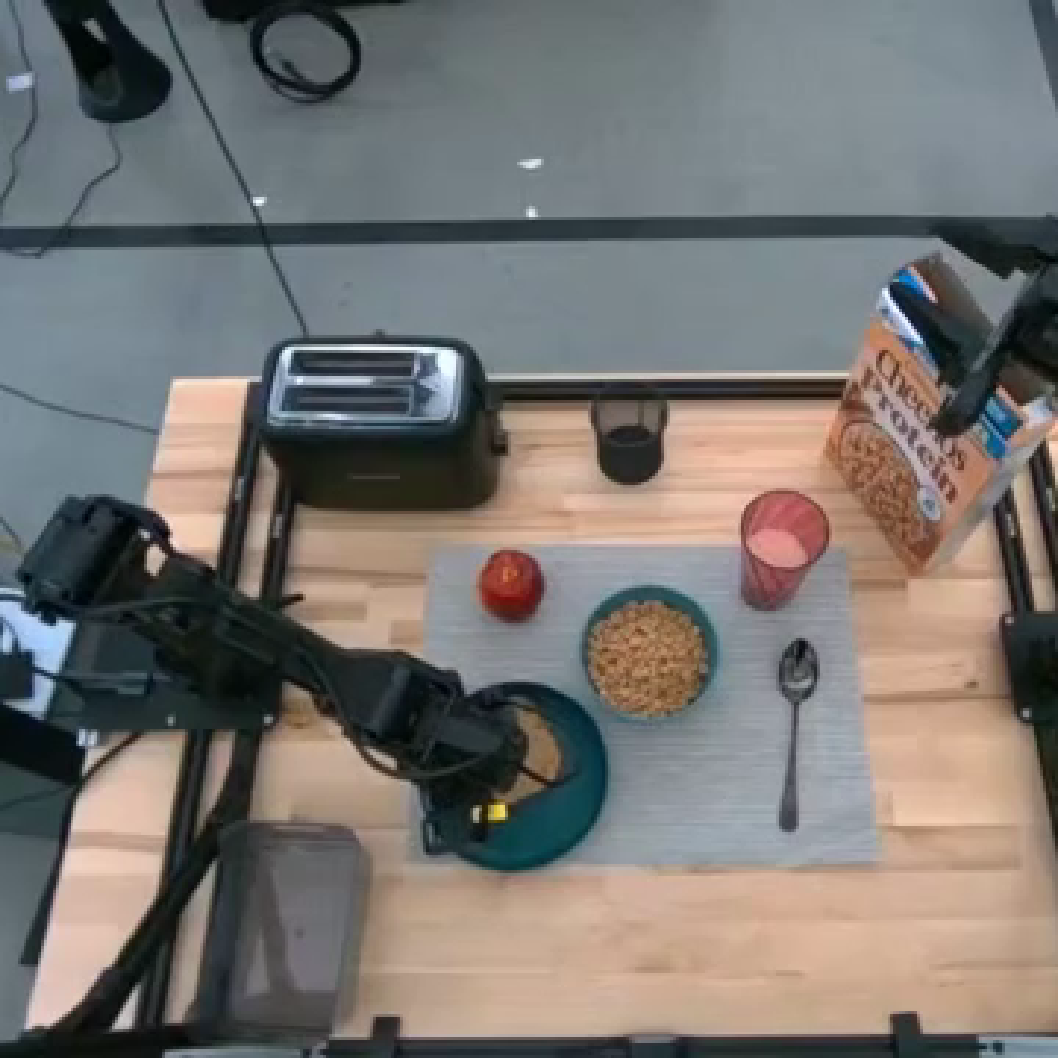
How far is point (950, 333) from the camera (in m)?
0.606
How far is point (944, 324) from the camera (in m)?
0.610
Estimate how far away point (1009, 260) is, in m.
0.633
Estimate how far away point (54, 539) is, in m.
0.666
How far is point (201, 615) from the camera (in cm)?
67.2
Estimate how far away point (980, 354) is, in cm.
61.0
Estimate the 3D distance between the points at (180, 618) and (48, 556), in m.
0.103
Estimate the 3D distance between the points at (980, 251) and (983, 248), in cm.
0.5
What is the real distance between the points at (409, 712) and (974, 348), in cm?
51.5
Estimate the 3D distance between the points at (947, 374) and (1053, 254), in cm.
10.2
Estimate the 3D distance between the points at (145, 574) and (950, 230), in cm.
65.6
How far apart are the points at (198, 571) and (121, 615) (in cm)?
6.0
